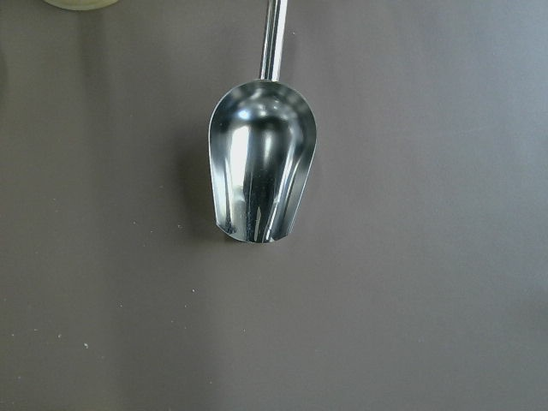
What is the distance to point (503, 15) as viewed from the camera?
0.406 m

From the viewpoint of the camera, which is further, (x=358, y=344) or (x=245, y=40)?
(x=245, y=40)

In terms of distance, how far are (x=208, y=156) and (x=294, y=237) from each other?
117 millimetres

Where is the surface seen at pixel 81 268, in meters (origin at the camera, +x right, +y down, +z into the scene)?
(-0.187, 0.062, 0.383)

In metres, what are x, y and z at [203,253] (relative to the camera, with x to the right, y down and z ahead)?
(-0.070, 0.047, 0.384)

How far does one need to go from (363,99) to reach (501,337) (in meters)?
0.265

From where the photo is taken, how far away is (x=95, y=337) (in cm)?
37.6

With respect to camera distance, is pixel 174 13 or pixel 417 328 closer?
pixel 417 328

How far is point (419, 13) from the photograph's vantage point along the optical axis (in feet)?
1.334

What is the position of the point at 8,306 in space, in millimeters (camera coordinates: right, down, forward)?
(-256, 98, 379)

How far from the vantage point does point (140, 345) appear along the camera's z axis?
37.6cm

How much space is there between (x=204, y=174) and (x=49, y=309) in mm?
197

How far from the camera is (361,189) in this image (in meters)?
0.389

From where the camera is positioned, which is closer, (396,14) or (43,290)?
(43,290)

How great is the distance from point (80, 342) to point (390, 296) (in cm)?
29.9

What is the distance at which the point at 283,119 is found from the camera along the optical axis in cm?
36.5

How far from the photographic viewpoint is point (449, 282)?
38.0cm

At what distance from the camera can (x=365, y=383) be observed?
372 mm

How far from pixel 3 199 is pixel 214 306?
0.767 feet

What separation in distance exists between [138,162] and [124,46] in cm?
12.1

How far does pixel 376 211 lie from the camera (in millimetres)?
387
